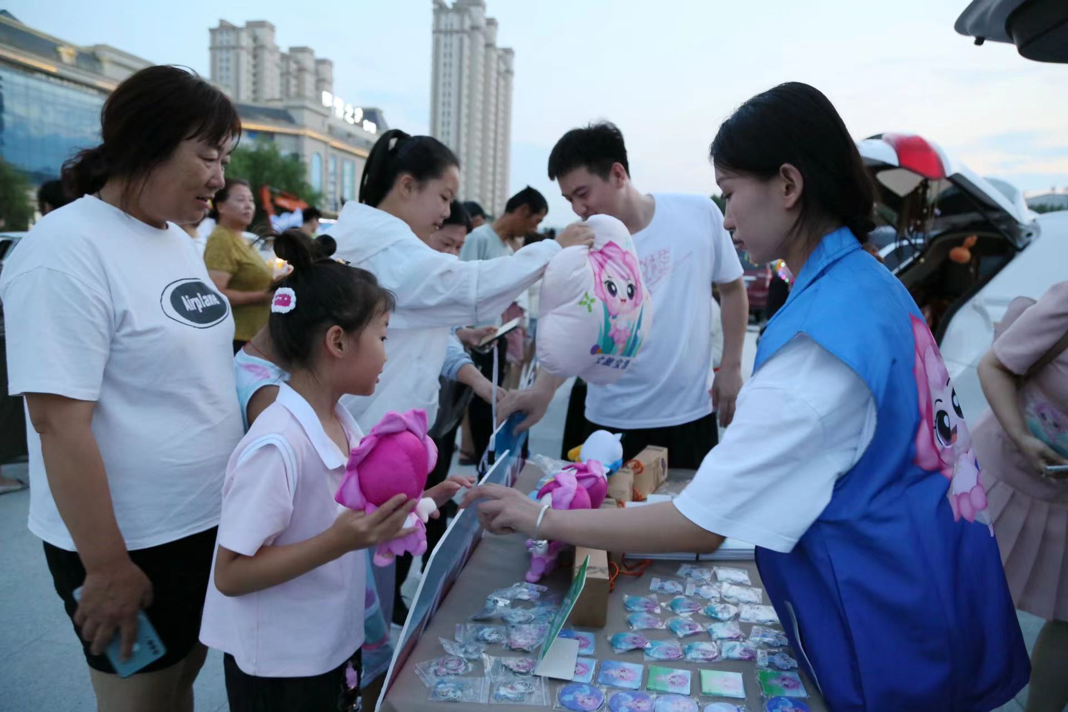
Of the woman in white jacket at (423,270) and the cardboard box at (592,589), nearest the camera position is the cardboard box.
The distance of the woman in white jacket at (423,270) from the smartphone in hand at (140,647) is about 2.8 ft.
In camera coordinates, the man in white t-shirt at (678,308) has a depth of 7.7 ft.
The longest measurement of the pink plush toy at (392,476) is around 0.7 ft.
